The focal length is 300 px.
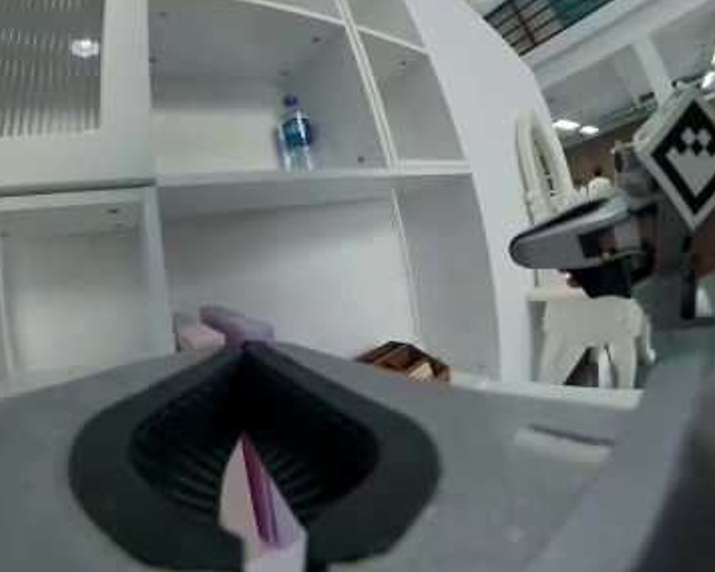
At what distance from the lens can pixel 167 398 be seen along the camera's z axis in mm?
71

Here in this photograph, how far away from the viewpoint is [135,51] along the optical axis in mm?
214

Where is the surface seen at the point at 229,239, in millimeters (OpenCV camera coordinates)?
(-263, -90, 596)

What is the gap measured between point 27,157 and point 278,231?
530mm

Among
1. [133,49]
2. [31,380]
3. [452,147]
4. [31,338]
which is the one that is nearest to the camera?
[133,49]

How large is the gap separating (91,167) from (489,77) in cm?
184.7

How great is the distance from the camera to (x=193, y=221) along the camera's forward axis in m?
0.542

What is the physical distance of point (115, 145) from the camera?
217 millimetres

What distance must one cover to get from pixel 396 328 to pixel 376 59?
0.712 meters

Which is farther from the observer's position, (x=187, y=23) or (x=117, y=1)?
(x=187, y=23)

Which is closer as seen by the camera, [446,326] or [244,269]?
[244,269]

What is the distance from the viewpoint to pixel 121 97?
8.39 inches

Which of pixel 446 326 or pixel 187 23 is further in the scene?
pixel 446 326

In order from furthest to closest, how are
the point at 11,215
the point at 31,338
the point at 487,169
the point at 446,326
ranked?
the point at 487,169
the point at 446,326
the point at 31,338
the point at 11,215

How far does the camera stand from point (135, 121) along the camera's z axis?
22.8 cm

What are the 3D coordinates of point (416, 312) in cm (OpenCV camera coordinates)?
(17.3, 7.7, 95.3)

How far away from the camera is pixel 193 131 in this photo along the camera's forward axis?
49.3cm

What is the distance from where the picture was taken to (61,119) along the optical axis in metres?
0.175

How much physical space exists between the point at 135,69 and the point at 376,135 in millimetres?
411

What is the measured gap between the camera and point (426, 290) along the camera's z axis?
0.906 metres

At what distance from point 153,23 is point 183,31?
0.059 metres

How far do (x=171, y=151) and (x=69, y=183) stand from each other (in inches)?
13.02

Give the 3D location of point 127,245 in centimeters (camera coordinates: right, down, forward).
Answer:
(-40.0, -5.2, 43.3)
